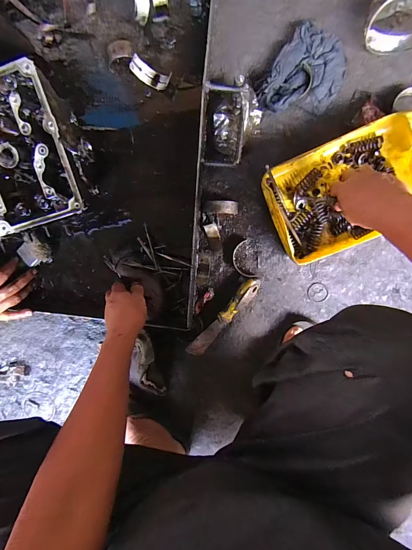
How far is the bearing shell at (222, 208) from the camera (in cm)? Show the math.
Edges: (204, 206), (238, 208)
Physical span ~ 6.4 cm
Span in the image = sqrt((238 - 204)**2 + (208 - 206)**2) = 34 px
Focal length ~ 280 px
Distance = focal length * physical span / span in the image = 280 * 6.4 / 34 = 52.7 cm
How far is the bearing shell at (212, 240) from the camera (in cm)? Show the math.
Edges: (209, 224), (219, 253)
Physical span ~ 6.2 cm
Span in the image = sqrt((219 - 209)**2 + (253 - 224)**2) = 31 px
Distance = focal length * physical span / span in the image = 280 * 6.2 / 31 = 56.0 cm
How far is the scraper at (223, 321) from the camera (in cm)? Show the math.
Edges: (258, 279), (192, 354)
Physical span ~ 20.1 cm
Span in the image = sqrt((258 - 192)**2 + (354 - 279)**2) = 100 px
Distance = focal length * physical span / span in the image = 280 * 20.1 / 100 = 56.3 cm
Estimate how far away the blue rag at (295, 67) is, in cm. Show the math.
Edges: (313, 23), (264, 110)
Physical span ~ 17.5 cm
Span in the image = sqrt((313 - 264)**2 + (110 - 23)**2) = 100 px
Distance = focal length * physical span / span in the image = 280 * 17.5 / 100 = 49.0 cm
